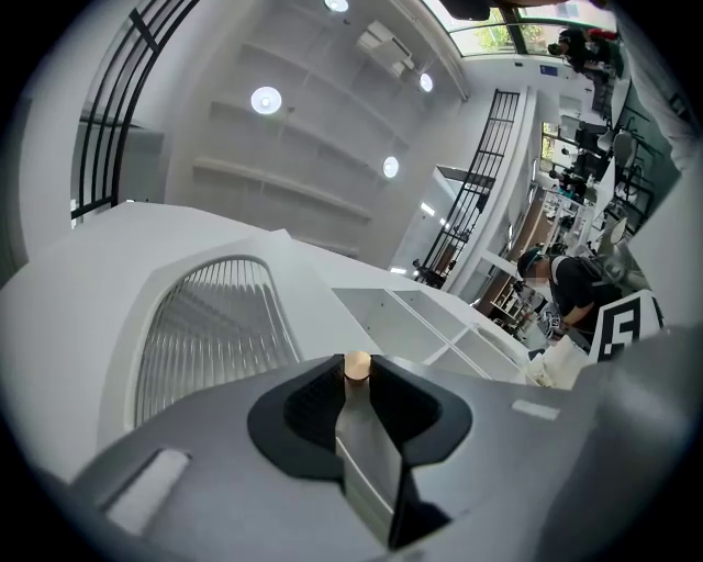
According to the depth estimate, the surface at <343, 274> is 1.2m from the camera.
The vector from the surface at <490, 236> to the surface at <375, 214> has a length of 3.2m.
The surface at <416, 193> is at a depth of 4.9m.
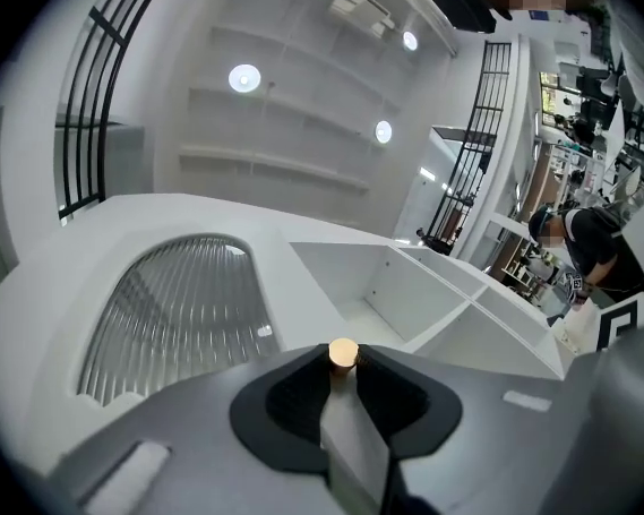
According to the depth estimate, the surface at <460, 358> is 0.3m from the camera.
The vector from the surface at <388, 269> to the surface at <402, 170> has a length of 5.0m.
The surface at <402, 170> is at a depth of 4.3m.
